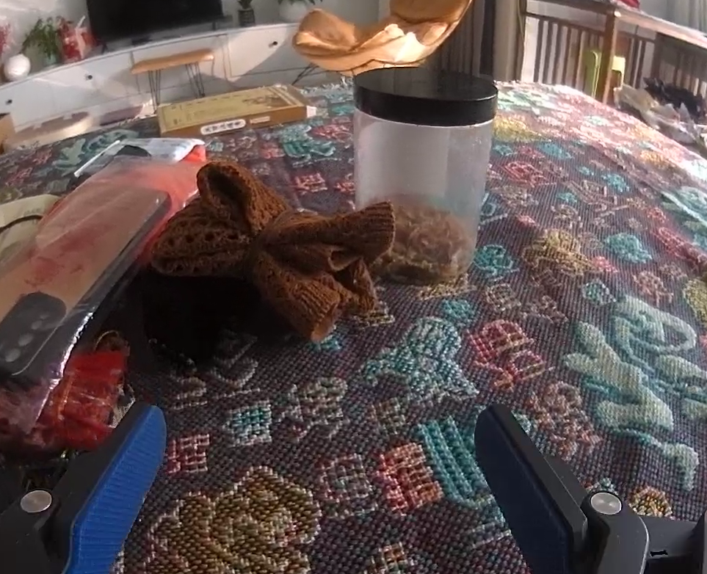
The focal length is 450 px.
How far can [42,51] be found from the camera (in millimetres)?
2149

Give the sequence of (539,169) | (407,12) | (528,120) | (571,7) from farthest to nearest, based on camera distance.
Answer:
(407,12) > (571,7) > (528,120) > (539,169)

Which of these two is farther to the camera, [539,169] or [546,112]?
[546,112]

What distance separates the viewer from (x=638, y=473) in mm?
175

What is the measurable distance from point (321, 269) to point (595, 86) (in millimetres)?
2302

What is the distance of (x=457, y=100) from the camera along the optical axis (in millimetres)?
217

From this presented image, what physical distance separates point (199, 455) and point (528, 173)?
392 millimetres

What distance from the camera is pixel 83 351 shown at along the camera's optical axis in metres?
0.19

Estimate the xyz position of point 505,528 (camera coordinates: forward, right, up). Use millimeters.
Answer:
(161, 64, -98)

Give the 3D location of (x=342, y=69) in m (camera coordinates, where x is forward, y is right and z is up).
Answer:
(1.860, -0.035, 0.966)

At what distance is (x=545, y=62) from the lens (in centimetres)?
213.6

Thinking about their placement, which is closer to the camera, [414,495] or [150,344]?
[414,495]

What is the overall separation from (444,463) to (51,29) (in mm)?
3239

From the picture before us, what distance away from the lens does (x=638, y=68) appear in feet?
7.59

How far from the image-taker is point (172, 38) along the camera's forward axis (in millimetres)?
2340

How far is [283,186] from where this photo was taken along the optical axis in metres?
0.40

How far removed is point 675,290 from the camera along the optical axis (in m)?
0.28

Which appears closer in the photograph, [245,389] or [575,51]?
[245,389]

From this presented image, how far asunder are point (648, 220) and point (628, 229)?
4.3cm

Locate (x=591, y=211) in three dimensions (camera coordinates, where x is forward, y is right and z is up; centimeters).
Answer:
(37.1, 21.8, 6.8)

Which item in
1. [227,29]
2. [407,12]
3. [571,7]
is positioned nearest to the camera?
[571,7]

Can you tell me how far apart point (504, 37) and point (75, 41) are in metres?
2.61

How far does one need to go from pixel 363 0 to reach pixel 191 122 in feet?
8.99
